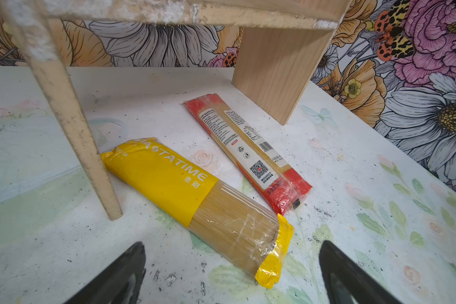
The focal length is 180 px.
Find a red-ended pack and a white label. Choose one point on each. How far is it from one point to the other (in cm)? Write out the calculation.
Red-ended pack: at (273, 177), depth ~ 28.8 cm
White label: at (259, 171), depth ~ 29.4 cm
Gap across the image ~ 2.4 cm
Depth gap = 29.4 - 28.8 = 0.6 cm
Straight-line distance = sqrt(gap across the image**2 + depth gap**2) = sqrt(2.4**2 + 0.6**2) = 2.5 cm
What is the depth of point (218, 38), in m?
0.548
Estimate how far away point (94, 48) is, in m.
0.413
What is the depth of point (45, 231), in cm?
19.4
